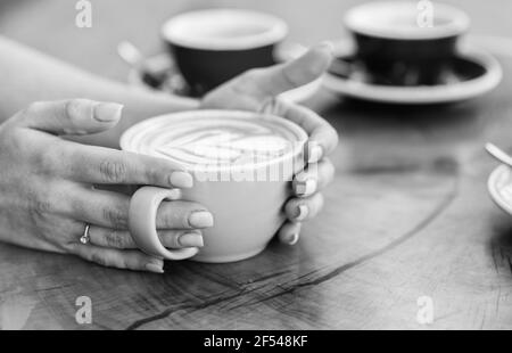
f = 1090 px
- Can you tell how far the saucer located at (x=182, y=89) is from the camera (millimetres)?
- 826 millimetres.
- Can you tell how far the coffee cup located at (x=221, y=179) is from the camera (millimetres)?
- 565 millimetres.
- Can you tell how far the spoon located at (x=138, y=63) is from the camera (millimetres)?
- 851 millimetres.
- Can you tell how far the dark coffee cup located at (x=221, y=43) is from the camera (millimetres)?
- 789 millimetres.
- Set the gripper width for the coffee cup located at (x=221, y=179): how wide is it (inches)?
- That'd be about 3.8 inches.
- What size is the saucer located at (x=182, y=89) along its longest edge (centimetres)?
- 14.9 centimetres, roughly.
